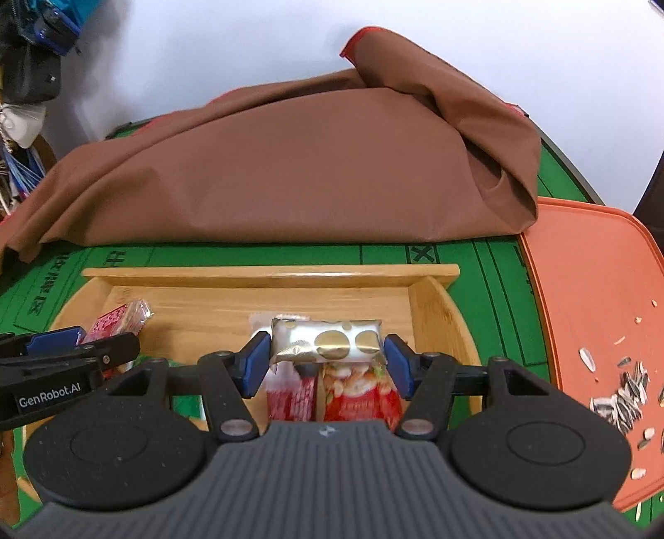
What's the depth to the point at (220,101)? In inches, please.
20.3 in

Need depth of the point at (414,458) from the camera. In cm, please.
4.6 cm

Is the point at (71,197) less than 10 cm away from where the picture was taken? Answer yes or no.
no

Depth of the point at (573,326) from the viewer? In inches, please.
8.5 in

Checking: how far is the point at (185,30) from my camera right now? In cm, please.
54.3 cm

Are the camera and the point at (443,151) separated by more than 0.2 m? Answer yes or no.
yes

